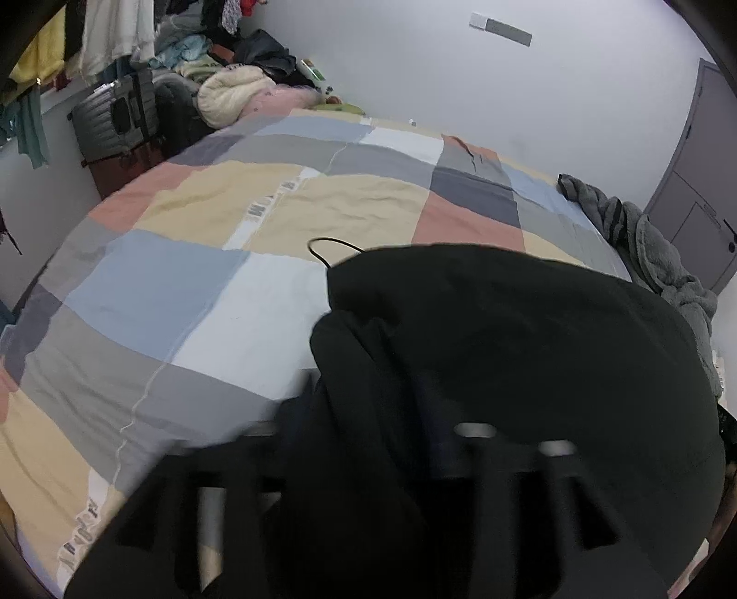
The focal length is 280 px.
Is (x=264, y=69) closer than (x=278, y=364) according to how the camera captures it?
No

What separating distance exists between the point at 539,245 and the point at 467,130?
1.326 meters

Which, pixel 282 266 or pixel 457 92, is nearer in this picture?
pixel 282 266

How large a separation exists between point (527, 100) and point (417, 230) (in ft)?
4.880

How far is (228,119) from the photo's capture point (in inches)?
43.13

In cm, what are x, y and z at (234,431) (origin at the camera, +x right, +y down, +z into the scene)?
(-10.3, 10.0, 19.0)

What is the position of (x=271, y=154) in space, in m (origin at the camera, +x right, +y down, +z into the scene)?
(-0.186, -0.296, 0.482)

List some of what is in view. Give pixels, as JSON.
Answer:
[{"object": "large black garment", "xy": [530, 341]}, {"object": "thin black cord", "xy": [332, 251]}, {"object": "suitcase", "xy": [115, 120]}]

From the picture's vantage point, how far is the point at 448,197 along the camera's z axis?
0.449m

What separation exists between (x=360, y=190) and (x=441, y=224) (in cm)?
13.3

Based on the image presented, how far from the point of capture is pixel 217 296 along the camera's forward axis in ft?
0.878

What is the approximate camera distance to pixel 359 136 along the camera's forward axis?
572 millimetres

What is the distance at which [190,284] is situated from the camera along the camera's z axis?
272 millimetres

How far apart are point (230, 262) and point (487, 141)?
5.378 feet

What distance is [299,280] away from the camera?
0.295 meters

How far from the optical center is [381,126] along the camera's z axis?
0.642 metres

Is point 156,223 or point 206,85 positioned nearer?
point 156,223

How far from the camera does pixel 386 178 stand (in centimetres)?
45.3
